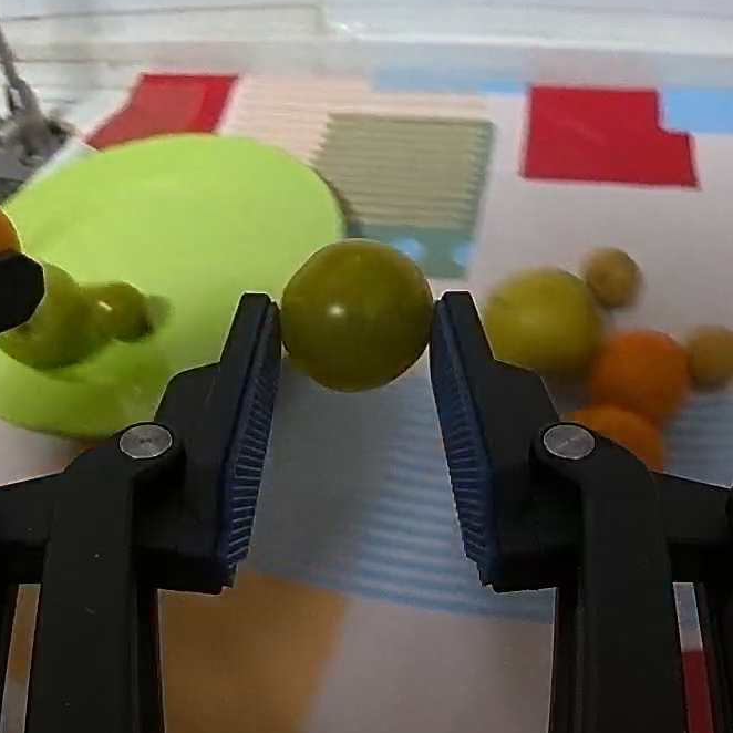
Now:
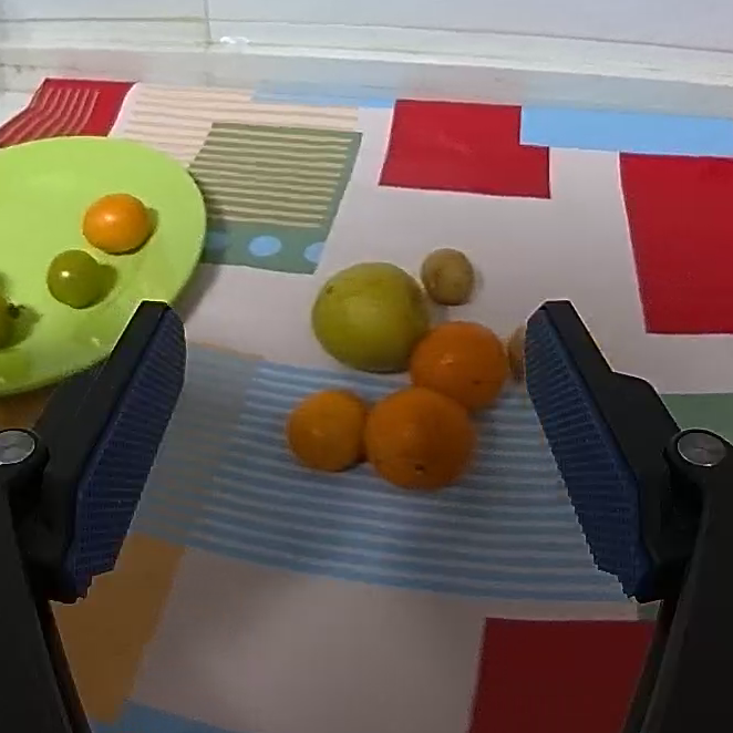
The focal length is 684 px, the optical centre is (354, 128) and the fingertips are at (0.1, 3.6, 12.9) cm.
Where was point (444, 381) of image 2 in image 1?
[628, 394]
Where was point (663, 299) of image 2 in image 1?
out of view
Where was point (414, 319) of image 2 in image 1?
[590, 326]
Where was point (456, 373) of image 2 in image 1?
[639, 384]
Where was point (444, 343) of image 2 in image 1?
[625, 352]
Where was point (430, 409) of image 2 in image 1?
[625, 428]
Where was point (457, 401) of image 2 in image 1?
[644, 415]
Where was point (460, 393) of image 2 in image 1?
[644, 406]
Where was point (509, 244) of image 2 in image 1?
[663, 239]
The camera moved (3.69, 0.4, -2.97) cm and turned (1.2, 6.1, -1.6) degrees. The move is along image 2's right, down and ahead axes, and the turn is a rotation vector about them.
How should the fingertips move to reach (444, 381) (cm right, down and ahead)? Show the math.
Match in image 1: (628, 394)
Lens distortion: too large to triangulate
Depth ≈ 25.7 cm
Right of the camera ≈ 3.6 cm
Down from the camera ≈ 10.1 cm
From the fingertips = (right, down, depth) - fingertips = (3.6, 10.1, 25.7) - (0.1, 3.6, 12.9) = (3.5, 6.5, 12.8) cm
Between the fingers? no
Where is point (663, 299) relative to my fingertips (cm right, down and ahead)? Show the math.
Match in image 1: out of view, so can't triangulate
Depth ≈ 32.2 cm
Right of the camera ≈ 16.1 cm
Down from the camera ≈ 8.9 cm
From the fingertips = (right, down, depth) - fingertips = (16.1, 8.9, 32.2) - (0.1, 3.6, 12.9) = (16.0, 5.3, 19.3) cm
Between the fingers? no
